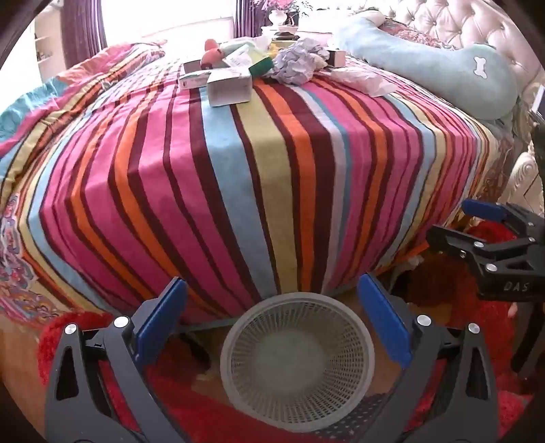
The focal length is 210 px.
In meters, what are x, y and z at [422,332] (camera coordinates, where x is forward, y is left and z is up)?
(0.055, -0.056, -0.041)

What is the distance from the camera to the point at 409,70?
0.418 meters

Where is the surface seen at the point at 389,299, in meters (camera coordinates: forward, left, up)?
(0.082, -0.055, -0.036)

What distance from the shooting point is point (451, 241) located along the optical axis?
3.48 inches

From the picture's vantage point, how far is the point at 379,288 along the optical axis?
0.300 feet

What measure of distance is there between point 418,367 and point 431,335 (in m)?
0.019

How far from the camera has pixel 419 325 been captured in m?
0.059

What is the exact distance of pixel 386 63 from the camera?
0.480m

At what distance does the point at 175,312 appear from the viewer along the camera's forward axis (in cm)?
9.0

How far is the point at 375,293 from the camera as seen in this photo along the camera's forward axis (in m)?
0.093

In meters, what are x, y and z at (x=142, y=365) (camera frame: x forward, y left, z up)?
(0.048, 0.044, -0.049)

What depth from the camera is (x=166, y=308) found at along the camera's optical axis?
81 millimetres

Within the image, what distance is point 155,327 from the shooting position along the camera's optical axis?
0.066m
